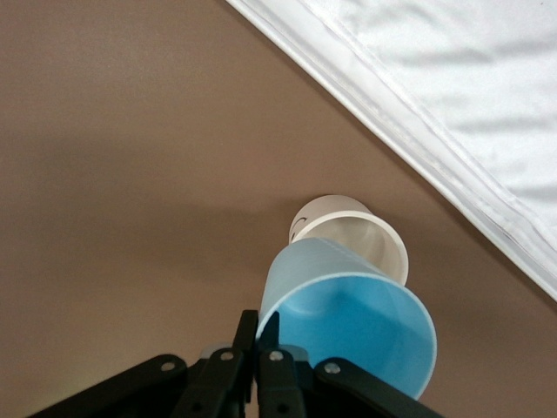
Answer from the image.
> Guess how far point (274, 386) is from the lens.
95mm
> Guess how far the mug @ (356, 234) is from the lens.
336mm
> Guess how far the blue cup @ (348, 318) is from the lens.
206mm
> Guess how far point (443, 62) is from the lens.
295mm
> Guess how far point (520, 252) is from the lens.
331mm
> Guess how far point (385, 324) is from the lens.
181mm
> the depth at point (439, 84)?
299mm
